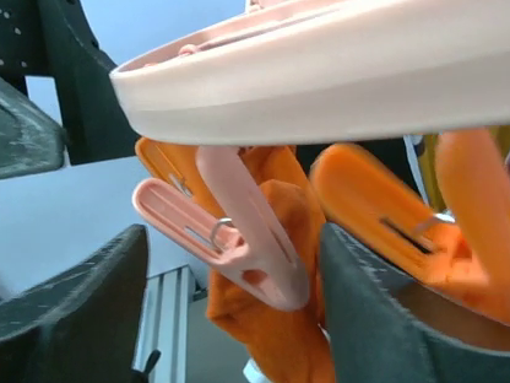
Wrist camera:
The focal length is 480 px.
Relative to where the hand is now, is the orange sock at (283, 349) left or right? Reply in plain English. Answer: Relative to my fingers, the orange sock at (283, 349) is on my right.
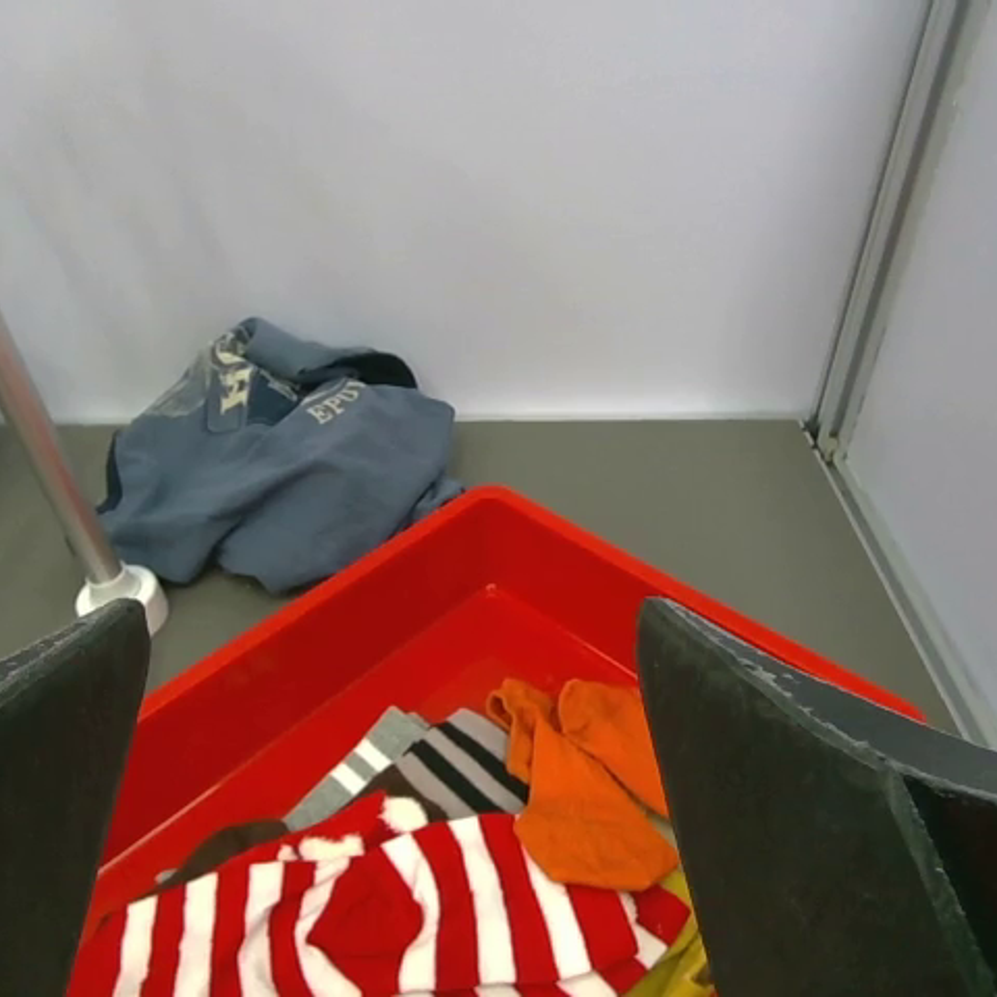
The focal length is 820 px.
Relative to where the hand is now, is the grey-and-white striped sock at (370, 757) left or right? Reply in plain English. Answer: Relative to my fingers, the grey-and-white striped sock at (370, 757) is on my left.
